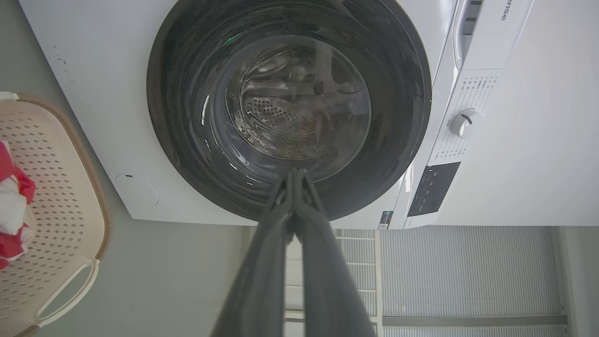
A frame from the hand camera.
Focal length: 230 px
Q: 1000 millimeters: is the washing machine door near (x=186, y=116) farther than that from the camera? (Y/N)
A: N
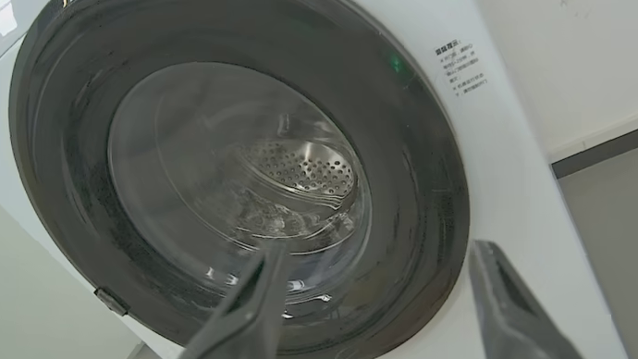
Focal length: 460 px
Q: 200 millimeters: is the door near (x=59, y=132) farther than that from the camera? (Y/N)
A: Y
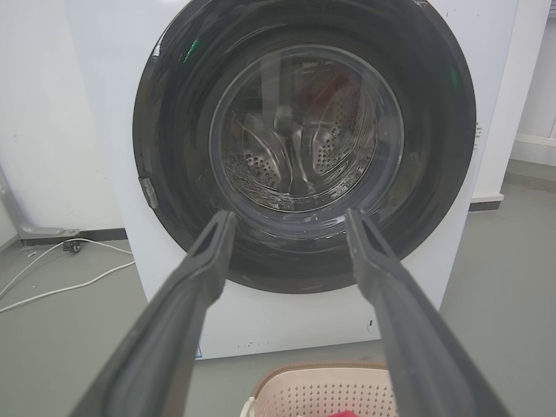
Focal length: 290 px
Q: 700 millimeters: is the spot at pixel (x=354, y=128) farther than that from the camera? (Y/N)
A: N
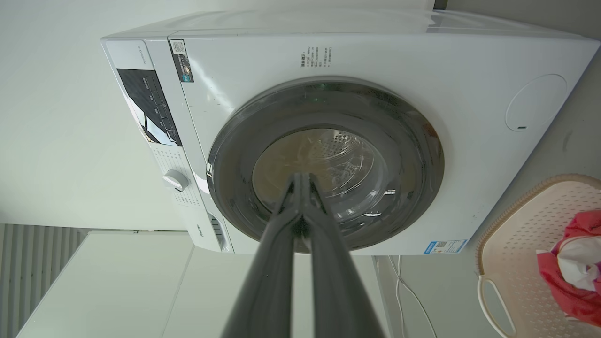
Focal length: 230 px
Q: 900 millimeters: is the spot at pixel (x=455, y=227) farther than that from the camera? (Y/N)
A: N
